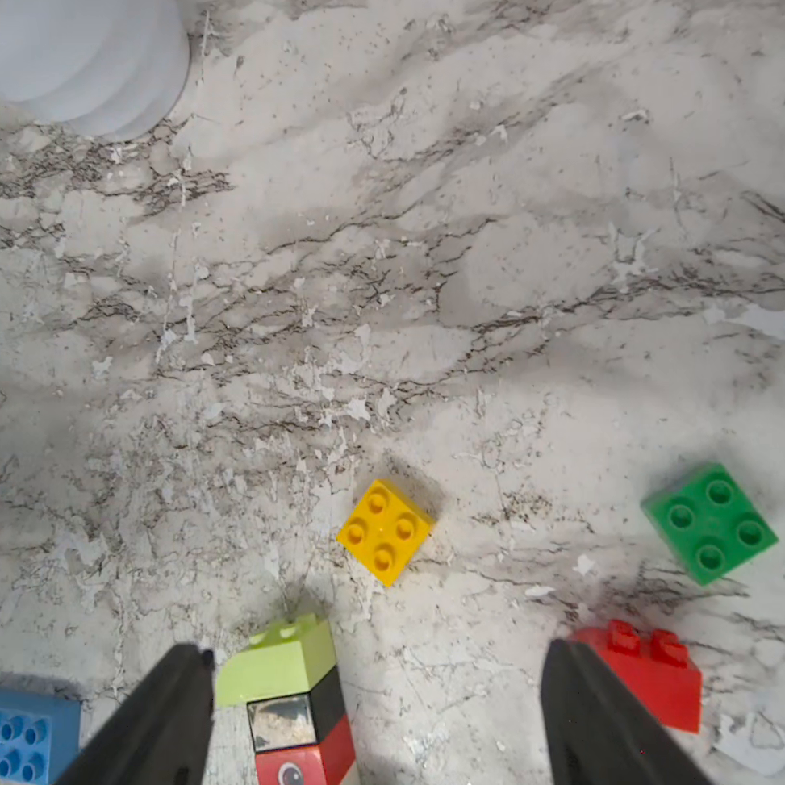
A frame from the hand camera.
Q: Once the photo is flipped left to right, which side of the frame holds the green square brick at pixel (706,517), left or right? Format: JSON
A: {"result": "left"}
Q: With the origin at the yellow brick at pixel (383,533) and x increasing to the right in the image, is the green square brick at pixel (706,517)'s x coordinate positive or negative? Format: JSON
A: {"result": "positive"}
